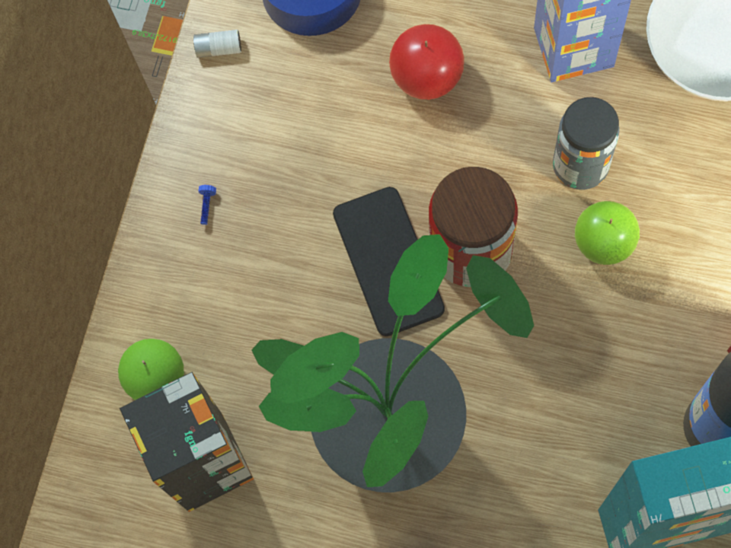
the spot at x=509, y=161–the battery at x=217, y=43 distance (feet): 1.1
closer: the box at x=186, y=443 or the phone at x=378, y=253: box
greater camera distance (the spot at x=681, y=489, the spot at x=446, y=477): spot at x=446, y=477
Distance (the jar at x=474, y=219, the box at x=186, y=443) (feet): 1.2
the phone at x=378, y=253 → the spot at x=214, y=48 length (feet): 1.0
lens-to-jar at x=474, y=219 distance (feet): 4.6
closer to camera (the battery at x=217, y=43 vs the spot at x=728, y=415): spot at x=728, y=415
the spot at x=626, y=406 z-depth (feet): 4.8
